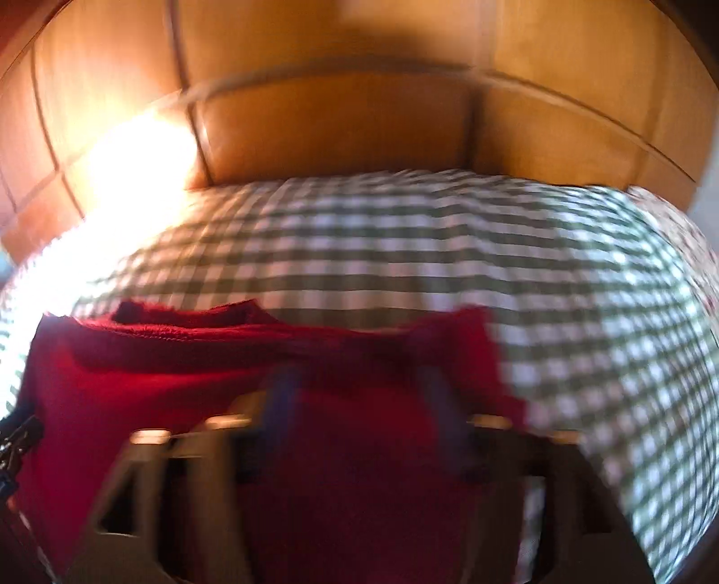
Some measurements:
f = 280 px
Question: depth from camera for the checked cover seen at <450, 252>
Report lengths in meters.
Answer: 0.211

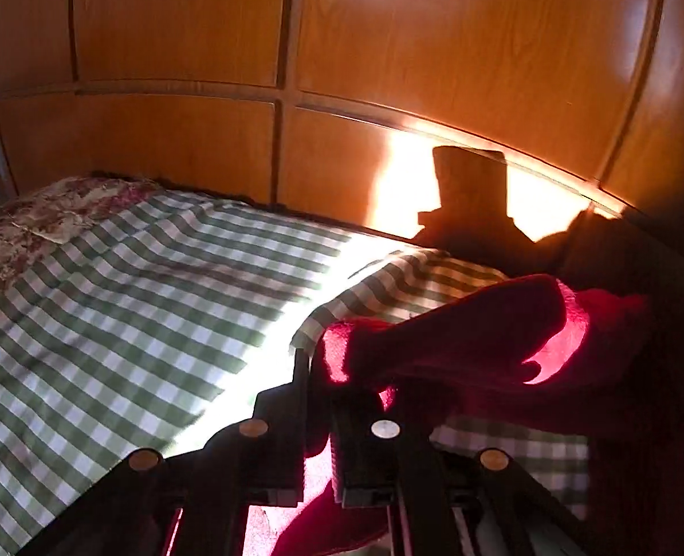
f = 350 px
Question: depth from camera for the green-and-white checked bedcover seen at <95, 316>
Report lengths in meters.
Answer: 0.258

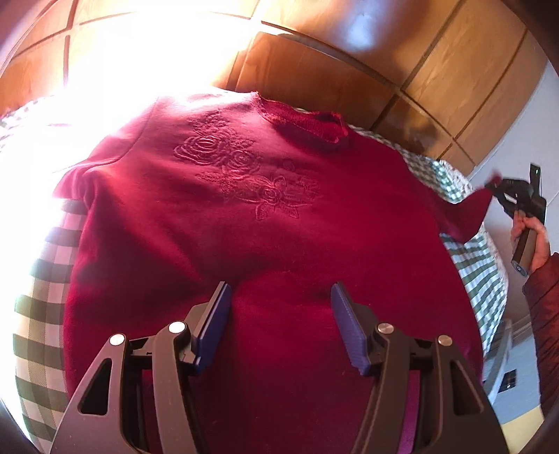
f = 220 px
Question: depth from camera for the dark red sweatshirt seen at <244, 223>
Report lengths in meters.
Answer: 0.142

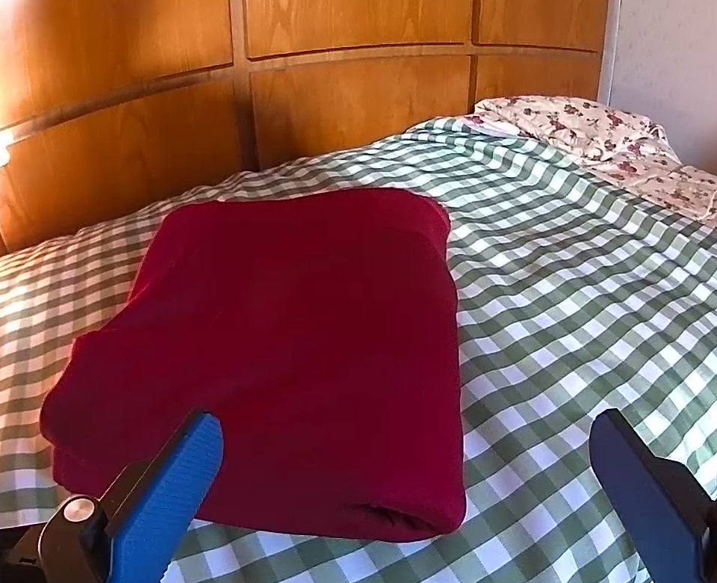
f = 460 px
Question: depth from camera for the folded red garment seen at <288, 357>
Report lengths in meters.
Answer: 0.253

